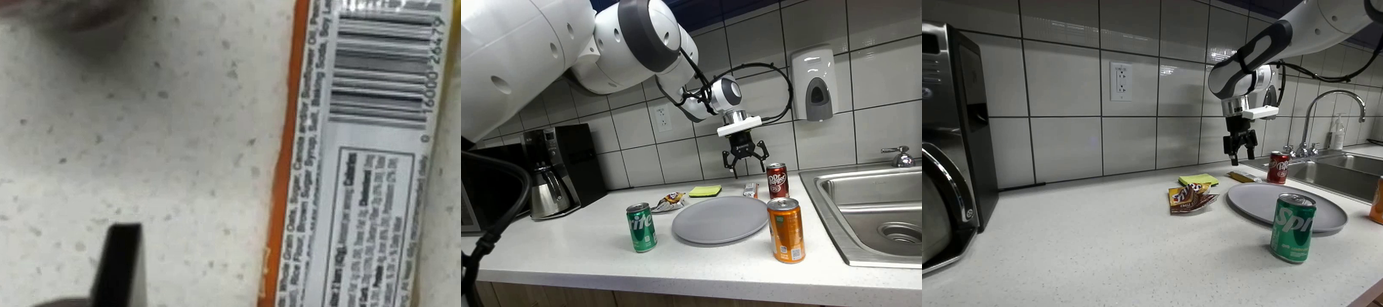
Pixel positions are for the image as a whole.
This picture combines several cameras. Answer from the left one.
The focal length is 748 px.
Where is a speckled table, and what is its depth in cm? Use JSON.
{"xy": [3, 163], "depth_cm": 22.8}
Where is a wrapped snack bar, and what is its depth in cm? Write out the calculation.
Location: (363, 163)
Endpoints: (281, 148), (429, 170)
Apparent span = sqrt((429 - 281)**2 + (170 - 148)**2) = 150 px
True span ~ 3.8 cm
Depth = focal length * true span / apparent span = 748 * 3.8 / 150 = 18.9 cm
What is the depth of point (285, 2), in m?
0.213
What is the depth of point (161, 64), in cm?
21.9
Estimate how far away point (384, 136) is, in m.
0.190
